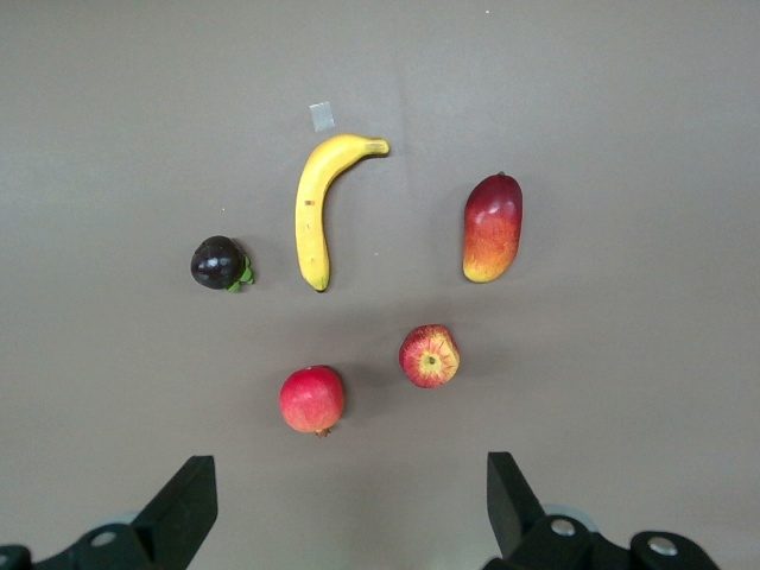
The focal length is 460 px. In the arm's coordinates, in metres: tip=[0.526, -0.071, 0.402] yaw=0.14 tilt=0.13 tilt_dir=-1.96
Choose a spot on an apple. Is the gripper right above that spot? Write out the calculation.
Apple: at (430, 356)
Going straight down, the gripper lands at: (397, 274)
Error right in the image ~ 0.039 m
Error up in the image ~ -0.084 m
Image right, in the arm's axes = (cos(yaw), sin(yaw)) = (cos(0.14), sin(0.14)) = (0.990, 0.140)
Image up, in the arm's axes = (-sin(yaw), cos(yaw)) = (-0.140, 0.990)
Move = error right * image right + error up * image up = 0.039 * (0.990, 0.140) + (-0.084) * (-0.140, 0.990) = (0.050, -0.078) m
Goal = tip + move = (0.526, -0.071) + (0.050, -0.078) = (0.576, -0.149) m
Distance to move = sqrt(0.050**2 + (-0.078)**2) = 0.093 m
Lined up (within 0.02 m)? 0.093 >= 0.02, so no
